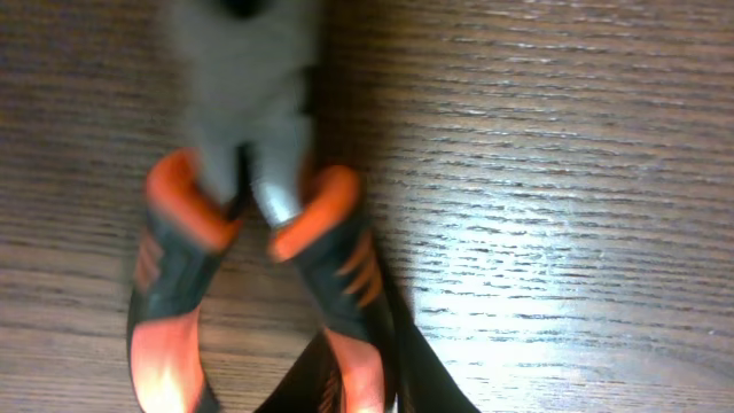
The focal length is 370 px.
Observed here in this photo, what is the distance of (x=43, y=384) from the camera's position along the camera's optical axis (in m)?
0.108

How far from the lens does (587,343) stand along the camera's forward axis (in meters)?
0.099

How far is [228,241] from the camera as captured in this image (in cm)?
7.8

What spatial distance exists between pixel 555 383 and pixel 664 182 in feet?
0.212

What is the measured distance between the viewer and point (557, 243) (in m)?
0.083

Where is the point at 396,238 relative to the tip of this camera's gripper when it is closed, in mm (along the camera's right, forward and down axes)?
(7, -12, -28)

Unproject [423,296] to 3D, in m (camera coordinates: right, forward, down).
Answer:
(0.015, 0.091, 0.022)

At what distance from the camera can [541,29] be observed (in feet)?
0.204

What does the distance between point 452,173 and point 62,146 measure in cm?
7.7

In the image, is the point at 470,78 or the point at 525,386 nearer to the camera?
the point at 470,78

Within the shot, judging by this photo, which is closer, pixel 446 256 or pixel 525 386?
pixel 446 256

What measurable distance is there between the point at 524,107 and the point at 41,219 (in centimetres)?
10.3

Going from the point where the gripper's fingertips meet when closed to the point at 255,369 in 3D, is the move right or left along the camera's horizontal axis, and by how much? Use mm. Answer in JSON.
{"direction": "left", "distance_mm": 30}

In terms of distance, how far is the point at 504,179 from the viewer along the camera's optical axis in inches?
2.98

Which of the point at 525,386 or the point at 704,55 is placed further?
the point at 525,386

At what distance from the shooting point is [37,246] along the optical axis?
84 mm

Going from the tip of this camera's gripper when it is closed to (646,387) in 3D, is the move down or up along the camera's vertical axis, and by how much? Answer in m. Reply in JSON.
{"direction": "down", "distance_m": 0.018}

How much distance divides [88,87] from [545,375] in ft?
0.424

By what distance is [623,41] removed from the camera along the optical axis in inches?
2.49

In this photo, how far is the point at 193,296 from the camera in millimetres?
83

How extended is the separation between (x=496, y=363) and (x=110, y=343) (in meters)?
0.105

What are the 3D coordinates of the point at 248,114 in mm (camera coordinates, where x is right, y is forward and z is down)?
(-20, 65, -16)

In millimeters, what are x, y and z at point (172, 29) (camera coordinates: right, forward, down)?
(-31, 61, -29)

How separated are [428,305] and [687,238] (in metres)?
0.060

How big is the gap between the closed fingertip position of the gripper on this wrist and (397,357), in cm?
1.2
